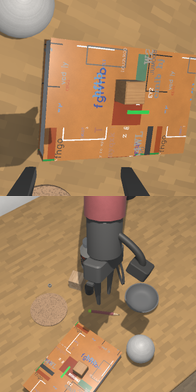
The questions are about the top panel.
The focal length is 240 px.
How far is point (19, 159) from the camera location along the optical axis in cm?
29.6

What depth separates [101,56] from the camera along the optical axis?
0.923 ft

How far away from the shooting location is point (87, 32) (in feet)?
1.00

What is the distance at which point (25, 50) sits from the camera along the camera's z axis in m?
0.28

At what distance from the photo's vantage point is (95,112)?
290mm

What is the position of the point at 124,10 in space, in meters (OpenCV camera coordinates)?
(0.035, -0.116, 0.320)

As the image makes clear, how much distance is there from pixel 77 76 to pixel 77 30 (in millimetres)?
65

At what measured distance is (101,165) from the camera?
13.63 inches

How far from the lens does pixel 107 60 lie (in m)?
0.28

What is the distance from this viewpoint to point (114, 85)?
0.29 m

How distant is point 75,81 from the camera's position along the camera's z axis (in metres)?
0.27

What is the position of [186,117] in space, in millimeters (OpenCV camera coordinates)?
(125, 28, 350)

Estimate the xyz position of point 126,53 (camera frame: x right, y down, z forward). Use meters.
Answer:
(0.034, -0.055, 0.294)
